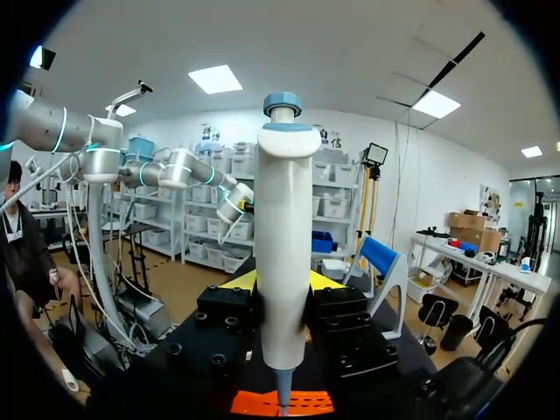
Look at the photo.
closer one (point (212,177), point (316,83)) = point (212,177)
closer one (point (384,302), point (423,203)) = point (384,302)
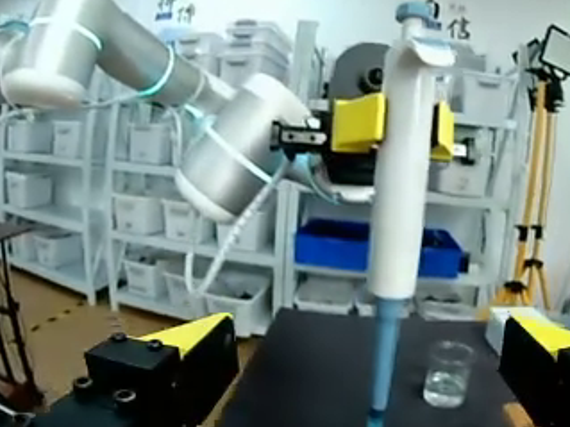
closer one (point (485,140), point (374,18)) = point (485,140)
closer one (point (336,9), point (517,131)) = point (517,131)
